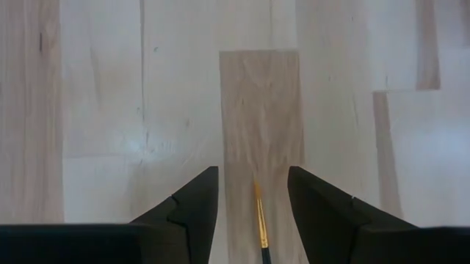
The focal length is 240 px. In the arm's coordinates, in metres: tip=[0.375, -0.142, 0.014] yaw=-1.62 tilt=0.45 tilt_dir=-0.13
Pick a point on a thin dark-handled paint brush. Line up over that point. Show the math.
Thin dark-handled paint brush: pixel (263, 234)
Going straight down, the gripper lands at: (253, 172)
Error right in the picture ≈ 0.006 m
Error up in the picture ≈ -0.034 m
Picture right, in the arm's axes = (cos(yaw), sin(yaw)) = (cos(-1.62), sin(-1.62)) = (-0.049, -0.999)
Picture up, in the arm's axes = (-sin(yaw), cos(yaw)) = (0.999, -0.049)
Move = error right × picture right + error up × picture up = 0.006 × (-0.049, -0.999) + (-0.034) × (0.999, -0.049) = (-0.034, -0.004) m
Target = tip + move = (0.375, -0.142) + (-0.034, -0.004) = (0.341, -0.146) m
Distance to move = √((-0.034)² + (-0.004)²) = 0.034 m
Already lined up (within 0.02 m)? 0.034 ≥ 0.02, so no
